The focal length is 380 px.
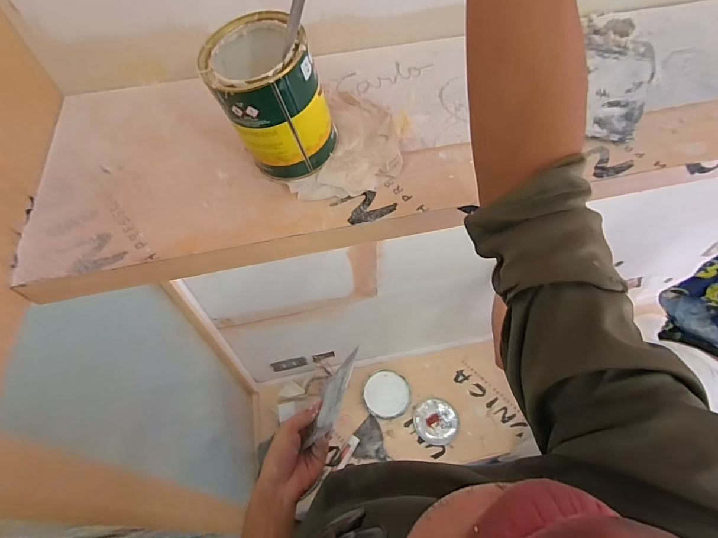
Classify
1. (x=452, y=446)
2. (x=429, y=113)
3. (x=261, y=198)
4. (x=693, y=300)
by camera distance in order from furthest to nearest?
(x=452, y=446) → (x=693, y=300) → (x=429, y=113) → (x=261, y=198)

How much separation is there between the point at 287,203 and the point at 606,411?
1.145 ft

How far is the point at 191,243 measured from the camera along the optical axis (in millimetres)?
403

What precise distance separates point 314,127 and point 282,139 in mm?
39

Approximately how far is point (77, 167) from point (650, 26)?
86.5 cm

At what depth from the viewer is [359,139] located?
0.46m

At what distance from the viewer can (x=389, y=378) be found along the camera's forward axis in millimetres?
1390

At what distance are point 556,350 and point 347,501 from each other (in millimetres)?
412

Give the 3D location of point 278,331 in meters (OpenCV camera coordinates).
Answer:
(-0.277, 0.214, 1.295)

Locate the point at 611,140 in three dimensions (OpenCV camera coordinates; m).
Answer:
(0.319, -0.162, 0.476)

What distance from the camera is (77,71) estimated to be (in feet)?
1.72

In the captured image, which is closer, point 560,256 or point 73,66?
point 560,256

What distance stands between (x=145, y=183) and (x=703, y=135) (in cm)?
70.2

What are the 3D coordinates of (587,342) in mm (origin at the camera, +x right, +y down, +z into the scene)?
(142, 46, 234)

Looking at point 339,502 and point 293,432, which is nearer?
point 293,432

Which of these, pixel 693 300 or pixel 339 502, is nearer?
pixel 339 502

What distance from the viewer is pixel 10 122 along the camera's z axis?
1.418ft

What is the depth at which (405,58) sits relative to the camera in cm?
56.7

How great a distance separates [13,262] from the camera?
38.7 centimetres

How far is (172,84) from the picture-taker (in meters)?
0.55

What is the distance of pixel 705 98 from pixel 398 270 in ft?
3.19

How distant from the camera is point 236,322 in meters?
1.08

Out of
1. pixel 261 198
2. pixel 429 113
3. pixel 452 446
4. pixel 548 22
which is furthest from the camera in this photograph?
pixel 452 446
